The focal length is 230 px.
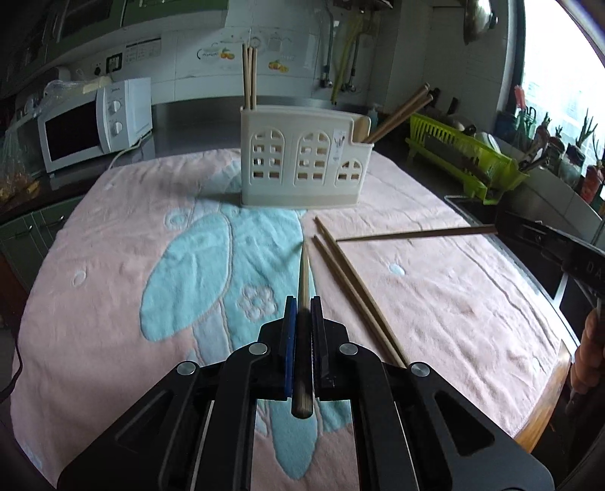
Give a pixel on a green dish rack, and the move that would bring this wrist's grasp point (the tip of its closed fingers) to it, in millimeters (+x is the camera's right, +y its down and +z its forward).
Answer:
(465,162), offset (506, -291, 443)

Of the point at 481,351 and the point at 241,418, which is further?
the point at 481,351

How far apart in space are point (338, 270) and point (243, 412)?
218mm

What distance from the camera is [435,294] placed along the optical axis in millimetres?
247

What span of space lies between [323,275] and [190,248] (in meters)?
0.161

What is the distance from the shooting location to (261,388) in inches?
2.57

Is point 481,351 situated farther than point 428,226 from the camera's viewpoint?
No

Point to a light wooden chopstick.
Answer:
(303, 280)

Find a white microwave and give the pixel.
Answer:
[95, 125]

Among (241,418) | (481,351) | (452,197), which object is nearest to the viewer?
(241,418)

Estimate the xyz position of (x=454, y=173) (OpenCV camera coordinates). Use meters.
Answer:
(0.497, -0.236, 0.636)

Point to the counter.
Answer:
[548, 416]

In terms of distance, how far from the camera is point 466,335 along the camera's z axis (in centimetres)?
20.3

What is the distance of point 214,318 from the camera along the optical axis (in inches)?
7.70

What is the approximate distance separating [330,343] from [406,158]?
860mm

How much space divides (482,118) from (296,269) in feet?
3.526

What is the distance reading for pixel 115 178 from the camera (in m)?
0.384

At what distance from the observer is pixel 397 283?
0.256 metres

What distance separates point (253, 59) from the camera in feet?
0.834

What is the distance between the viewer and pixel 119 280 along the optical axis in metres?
0.199

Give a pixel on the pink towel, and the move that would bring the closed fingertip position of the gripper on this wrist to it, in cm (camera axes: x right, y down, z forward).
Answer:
[454,302], offset (18.5, 3.7, 10.9)

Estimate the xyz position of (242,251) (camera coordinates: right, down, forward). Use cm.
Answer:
(-7.2, 0.8, 26.5)

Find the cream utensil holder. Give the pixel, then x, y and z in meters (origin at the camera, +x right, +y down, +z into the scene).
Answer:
(303, 166), at (-0.002, -0.107, 0.310)
